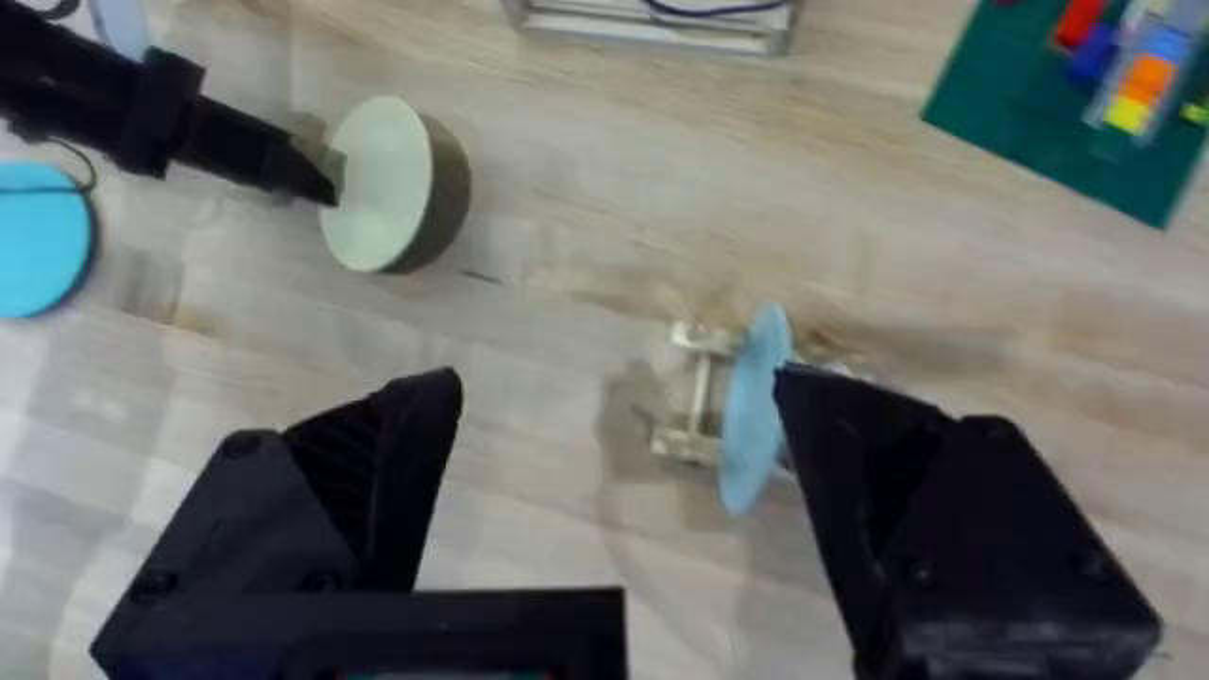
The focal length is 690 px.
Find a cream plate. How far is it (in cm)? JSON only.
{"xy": [378, 184], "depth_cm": 45.3}
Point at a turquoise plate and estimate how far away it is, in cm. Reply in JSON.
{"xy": [42, 237], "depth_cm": 50.2}
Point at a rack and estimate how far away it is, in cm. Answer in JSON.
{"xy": [703, 407], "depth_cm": 43.9}
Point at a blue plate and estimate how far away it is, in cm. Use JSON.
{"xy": [756, 407], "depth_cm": 37.2}
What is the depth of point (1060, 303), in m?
0.429
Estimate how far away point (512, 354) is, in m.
0.463
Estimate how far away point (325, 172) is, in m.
0.474
